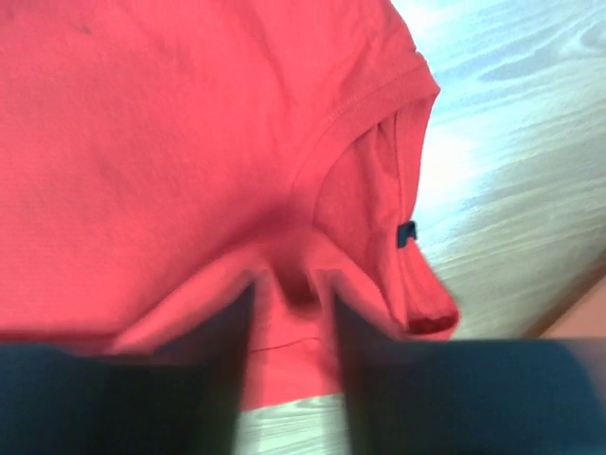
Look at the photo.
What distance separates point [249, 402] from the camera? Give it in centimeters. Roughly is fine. Approx. 29 cm.
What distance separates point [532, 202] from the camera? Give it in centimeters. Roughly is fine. Approx. 24 cm.
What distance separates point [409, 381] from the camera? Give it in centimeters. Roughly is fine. Approx. 4 cm.
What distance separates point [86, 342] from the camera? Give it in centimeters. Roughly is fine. Approx. 26 cm.
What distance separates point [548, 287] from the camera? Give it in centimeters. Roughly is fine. Approx. 28 cm.
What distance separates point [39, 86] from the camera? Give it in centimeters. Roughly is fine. Approx. 19 cm.
